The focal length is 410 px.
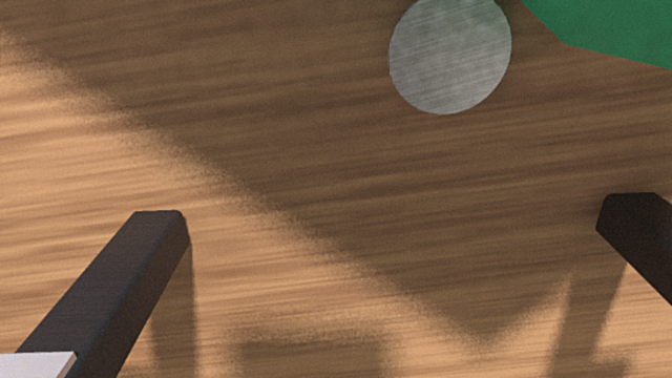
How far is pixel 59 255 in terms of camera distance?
101mm

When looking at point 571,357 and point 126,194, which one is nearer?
point 126,194

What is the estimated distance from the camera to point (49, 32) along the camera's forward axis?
0.078 m

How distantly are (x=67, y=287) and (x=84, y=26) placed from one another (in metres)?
0.066

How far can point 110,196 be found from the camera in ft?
0.307

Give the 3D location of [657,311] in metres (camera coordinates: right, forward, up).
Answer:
(0.085, 0.107, -0.032)

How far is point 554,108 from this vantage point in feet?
0.275

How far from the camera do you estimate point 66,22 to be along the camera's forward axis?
0.077 metres

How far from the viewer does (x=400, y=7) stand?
76 millimetres

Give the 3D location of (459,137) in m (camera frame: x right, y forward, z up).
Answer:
(0.026, 0.087, 0.011)

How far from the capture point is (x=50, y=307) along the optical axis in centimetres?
10.8

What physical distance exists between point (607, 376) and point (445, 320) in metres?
0.054

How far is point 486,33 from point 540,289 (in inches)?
2.61

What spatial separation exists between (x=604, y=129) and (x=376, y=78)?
0.162ft

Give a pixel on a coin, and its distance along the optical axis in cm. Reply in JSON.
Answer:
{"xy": [448, 54], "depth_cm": 7.7}

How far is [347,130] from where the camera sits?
3.40 inches
